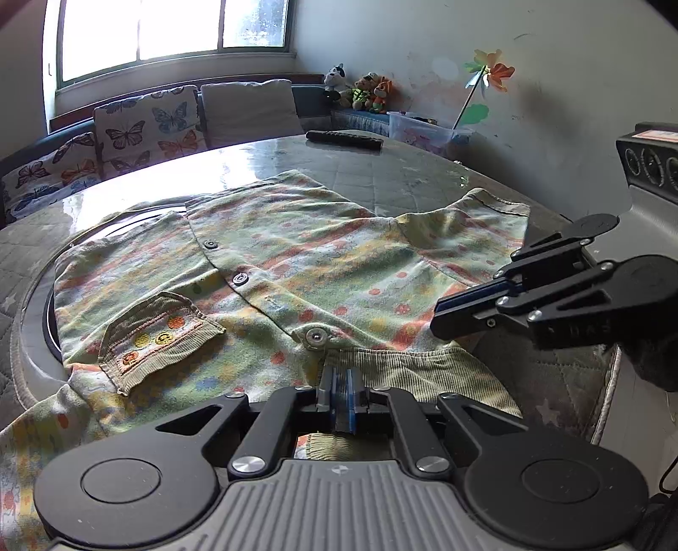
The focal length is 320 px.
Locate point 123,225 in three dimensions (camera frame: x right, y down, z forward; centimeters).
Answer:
(-26.3, -8.7, 30.7)

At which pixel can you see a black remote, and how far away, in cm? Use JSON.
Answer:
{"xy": [344, 139], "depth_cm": 61.0}

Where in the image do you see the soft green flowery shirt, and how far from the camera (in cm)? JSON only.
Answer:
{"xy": [321, 254], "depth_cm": 27.1}

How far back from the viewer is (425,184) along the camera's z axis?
464 mm

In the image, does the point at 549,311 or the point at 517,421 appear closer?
the point at 517,421

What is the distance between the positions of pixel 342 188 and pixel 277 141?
0.290 m

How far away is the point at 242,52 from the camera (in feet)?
6.640

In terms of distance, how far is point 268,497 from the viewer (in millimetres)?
48

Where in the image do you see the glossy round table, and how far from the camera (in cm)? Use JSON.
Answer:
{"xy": [406, 178], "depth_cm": 47.4}

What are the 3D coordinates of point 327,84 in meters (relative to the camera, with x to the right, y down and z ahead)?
(-0.110, -1.583, 1.963)

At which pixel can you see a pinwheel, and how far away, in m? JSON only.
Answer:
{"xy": [487, 71], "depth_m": 1.147}

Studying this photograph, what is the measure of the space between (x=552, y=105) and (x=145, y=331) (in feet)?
5.779

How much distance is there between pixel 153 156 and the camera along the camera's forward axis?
1316 mm

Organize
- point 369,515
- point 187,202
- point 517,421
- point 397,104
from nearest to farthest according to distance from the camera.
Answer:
point 369,515, point 517,421, point 187,202, point 397,104

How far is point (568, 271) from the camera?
159mm

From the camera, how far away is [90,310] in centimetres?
20.0

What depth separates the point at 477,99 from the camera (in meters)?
1.257

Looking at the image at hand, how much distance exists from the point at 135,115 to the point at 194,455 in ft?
5.954

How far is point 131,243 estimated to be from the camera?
0.275 metres

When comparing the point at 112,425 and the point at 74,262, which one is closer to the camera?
the point at 112,425

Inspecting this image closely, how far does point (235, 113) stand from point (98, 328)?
1.794m
